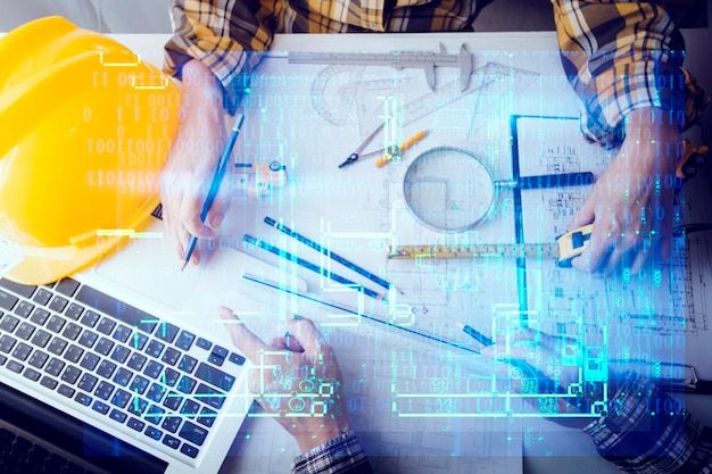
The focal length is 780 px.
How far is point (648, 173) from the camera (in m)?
0.851
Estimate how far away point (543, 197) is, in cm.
87.4
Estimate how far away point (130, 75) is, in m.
0.853
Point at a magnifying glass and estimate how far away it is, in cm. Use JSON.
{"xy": [464, 188], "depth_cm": 87.1}
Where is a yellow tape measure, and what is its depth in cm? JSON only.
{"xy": [447, 251], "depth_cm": 85.9}
